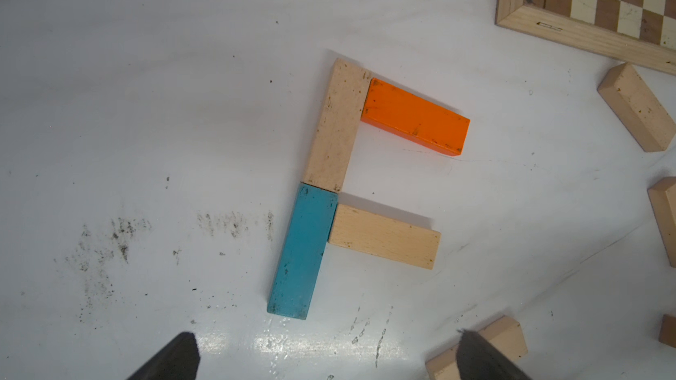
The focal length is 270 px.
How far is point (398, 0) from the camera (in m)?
0.22
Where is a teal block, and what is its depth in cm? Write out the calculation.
Pixel: (315, 203)
Edge pixels: (283, 247), (321, 257)
Size in the image = sqrt((321 - 283)**2 + (257 - 247)**2) = 39 px
Physical size ~ 2.8 cm
Depth = focal length * physical size / size in the image = 270 * 2.8 / 39 = 19.4 cm
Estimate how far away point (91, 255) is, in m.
0.18
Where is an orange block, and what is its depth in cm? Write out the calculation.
Pixel: (396, 111)
Edge pixels: (366, 98), (465, 138)
Size in the image = sqrt((465 - 366)**2 + (138 - 98)**2) = 107 px
Physical size ~ 8.7 cm
Depth = focal length * physical size / size in the image = 270 * 8.7 / 107 = 22.0 cm
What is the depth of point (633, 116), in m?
0.26
